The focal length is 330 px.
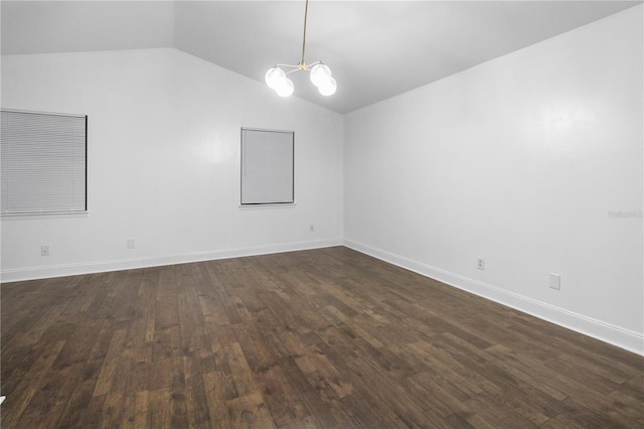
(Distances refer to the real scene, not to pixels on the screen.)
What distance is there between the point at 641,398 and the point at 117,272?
16.8 ft

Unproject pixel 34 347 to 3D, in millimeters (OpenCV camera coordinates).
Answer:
(-2052, 952, 2328)

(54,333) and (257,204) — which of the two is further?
(257,204)

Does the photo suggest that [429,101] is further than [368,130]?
No

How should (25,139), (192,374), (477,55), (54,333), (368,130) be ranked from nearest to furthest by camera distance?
(192,374)
(54,333)
(477,55)
(25,139)
(368,130)

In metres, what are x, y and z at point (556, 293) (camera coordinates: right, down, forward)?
(2.02, 0.68, 2.80)

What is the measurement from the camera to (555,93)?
2752 mm

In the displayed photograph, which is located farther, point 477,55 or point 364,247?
point 364,247

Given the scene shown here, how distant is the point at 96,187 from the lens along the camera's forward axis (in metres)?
4.26

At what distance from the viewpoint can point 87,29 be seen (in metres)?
3.63

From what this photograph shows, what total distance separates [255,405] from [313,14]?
131 inches

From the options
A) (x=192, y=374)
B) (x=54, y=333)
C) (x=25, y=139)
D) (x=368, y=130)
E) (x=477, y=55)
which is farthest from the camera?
(x=368, y=130)

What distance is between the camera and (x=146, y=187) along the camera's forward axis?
454cm

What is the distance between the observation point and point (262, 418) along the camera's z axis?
165 cm

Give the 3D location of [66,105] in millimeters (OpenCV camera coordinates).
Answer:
(-3177, -1360, 4059)

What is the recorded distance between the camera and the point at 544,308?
2.87m

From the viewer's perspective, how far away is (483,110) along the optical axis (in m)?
3.38

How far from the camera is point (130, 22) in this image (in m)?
3.70

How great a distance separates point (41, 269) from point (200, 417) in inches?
146

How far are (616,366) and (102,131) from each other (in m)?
5.64

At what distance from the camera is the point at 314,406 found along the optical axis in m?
1.74

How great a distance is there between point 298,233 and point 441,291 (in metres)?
2.78

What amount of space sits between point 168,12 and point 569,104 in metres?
4.11
